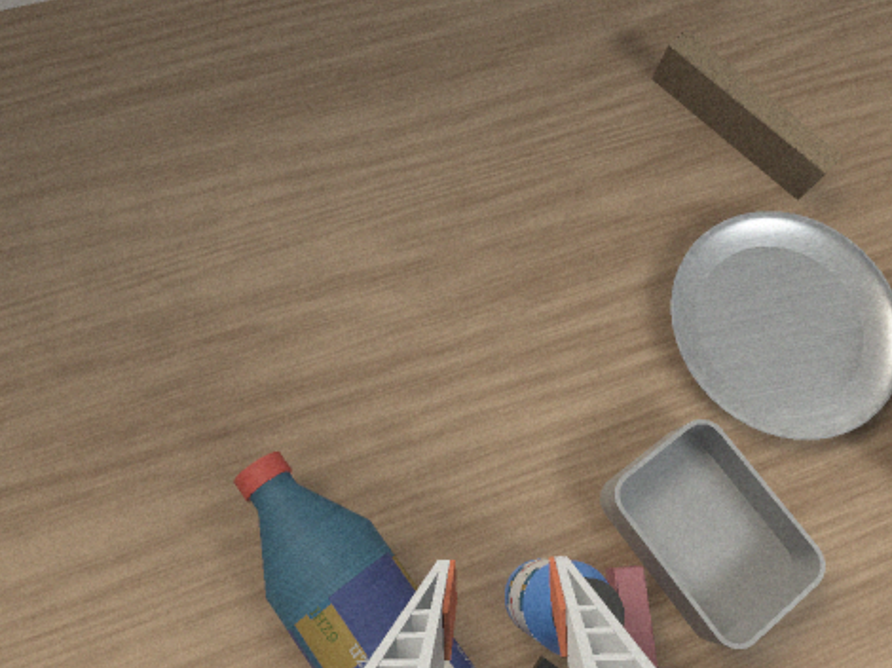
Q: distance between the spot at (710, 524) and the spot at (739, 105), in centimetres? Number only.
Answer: 29
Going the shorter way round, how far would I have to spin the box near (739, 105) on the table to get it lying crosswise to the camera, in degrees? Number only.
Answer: 45
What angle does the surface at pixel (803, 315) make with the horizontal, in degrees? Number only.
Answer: 0
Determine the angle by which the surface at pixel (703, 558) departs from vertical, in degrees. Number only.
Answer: 90
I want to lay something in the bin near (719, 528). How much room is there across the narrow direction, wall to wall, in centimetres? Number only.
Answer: 8
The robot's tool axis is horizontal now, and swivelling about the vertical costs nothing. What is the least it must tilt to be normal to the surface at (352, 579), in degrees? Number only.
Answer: 72
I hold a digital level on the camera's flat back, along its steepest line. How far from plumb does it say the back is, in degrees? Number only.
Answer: 72
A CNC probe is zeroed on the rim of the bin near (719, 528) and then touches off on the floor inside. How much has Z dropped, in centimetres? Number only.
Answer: 3
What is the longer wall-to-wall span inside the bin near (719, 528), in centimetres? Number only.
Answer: 11
